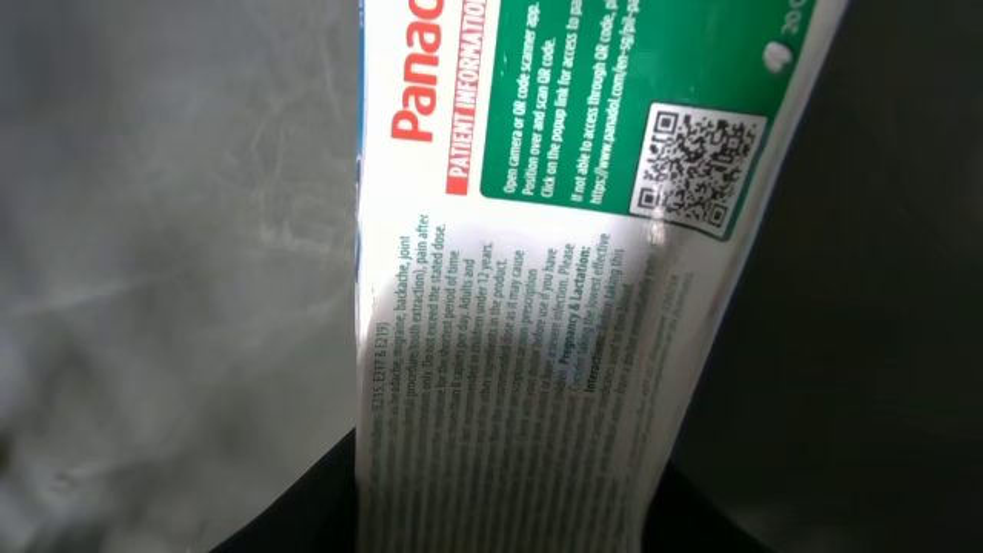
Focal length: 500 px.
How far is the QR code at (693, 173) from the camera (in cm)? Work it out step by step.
Real span ≈ 1.3 cm
Endpoints: (681, 223), (709, 110)
Span in pixels = √((709 − 681)² + (223 − 110)²) = 116 px
Depth = focal length × real span ÷ span in pixels = 500 × 1.3 ÷ 116 = 5.6 cm
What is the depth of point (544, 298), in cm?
6.3
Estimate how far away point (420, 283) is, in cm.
6.3
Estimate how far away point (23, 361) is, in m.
0.099
